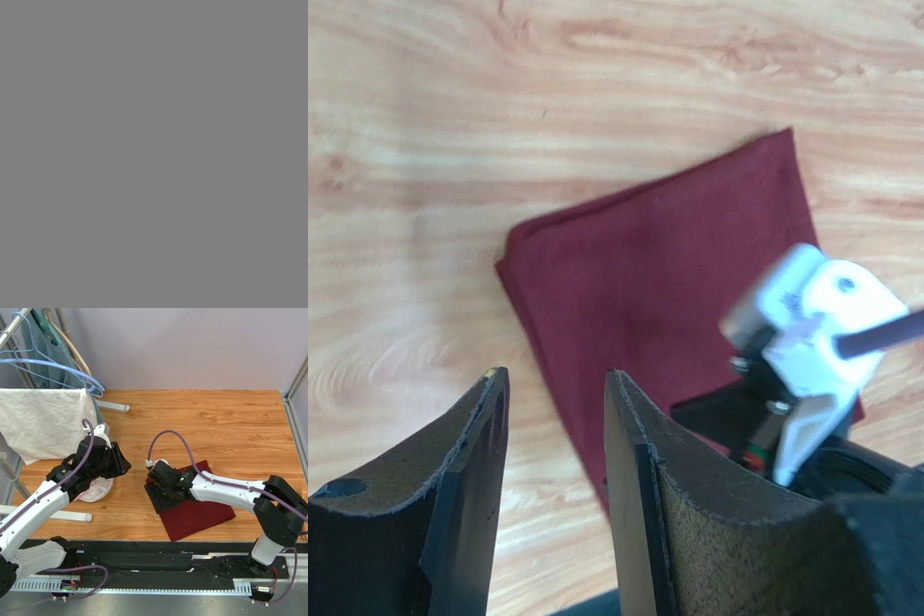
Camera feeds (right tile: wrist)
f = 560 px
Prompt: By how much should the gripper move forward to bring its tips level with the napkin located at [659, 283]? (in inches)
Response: 7.0 inches.

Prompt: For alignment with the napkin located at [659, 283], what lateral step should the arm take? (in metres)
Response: Right 0.068 metres.

